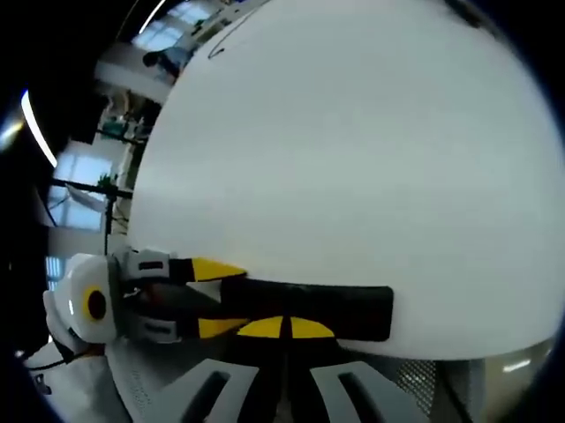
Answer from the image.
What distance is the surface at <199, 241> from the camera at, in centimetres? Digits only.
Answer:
23
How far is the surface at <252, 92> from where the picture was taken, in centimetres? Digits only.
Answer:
22
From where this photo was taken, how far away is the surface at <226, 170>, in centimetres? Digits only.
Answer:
22
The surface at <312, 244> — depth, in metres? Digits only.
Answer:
0.14
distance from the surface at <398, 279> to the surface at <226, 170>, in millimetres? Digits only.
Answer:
214
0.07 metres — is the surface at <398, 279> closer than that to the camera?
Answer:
No.
